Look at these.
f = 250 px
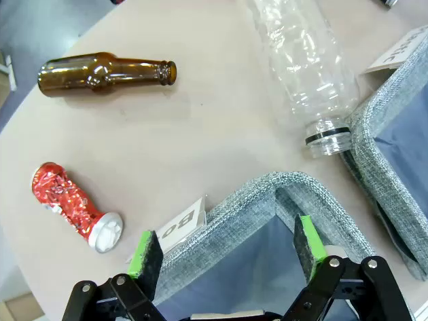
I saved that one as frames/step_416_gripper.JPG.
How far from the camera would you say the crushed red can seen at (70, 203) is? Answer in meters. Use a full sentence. In camera coordinates, the crushed red can seen at (70, 203) has a depth of 0.240 metres.
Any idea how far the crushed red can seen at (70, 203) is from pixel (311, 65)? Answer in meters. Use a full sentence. The Euclidean distance from the crushed red can seen at (70, 203) to pixel (311, 65) measures 0.281 metres.
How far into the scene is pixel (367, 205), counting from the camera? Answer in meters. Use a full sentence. In this image, the depth of pixel (367, 205) is roughly 0.223 metres.
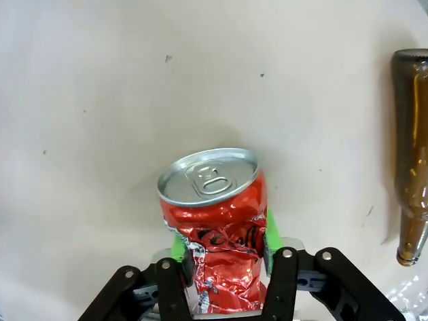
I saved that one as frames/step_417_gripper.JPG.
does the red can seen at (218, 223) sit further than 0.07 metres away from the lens Yes
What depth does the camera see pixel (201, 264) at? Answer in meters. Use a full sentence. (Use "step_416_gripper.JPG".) Pixel (201, 264) has a depth from the camera of 0.237 metres.
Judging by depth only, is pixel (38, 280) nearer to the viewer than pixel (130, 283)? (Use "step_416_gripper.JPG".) No
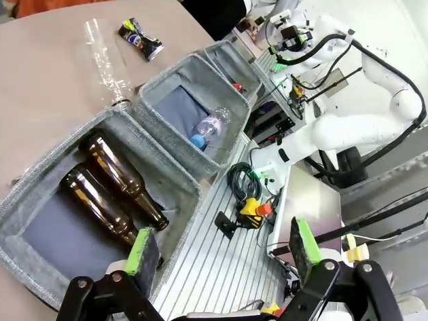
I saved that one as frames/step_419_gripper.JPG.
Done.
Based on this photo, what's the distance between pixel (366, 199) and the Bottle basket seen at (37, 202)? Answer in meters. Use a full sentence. The direct distance between pixel (366, 199) and the Bottle basket seen at (37, 202) works out to 3.593 metres.
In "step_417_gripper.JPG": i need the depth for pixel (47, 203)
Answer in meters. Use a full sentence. Measured from the camera, pixel (47, 203) is 0.142 metres away.
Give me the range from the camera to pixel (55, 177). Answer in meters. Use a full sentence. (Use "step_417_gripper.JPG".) Measured from the camera, pixel (55, 177) is 0.136 metres away.
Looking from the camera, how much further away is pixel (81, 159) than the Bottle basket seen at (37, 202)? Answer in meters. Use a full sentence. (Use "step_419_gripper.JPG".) Compared with the Bottle basket seen at (37, 202), pixel (81, 159) is farther from the lens by 0.082 metres.
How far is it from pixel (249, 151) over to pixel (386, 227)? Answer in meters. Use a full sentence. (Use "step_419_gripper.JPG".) The real-world distance between pixel (249, 151) and pixel (386, 227) is approximately 2.391 metres.
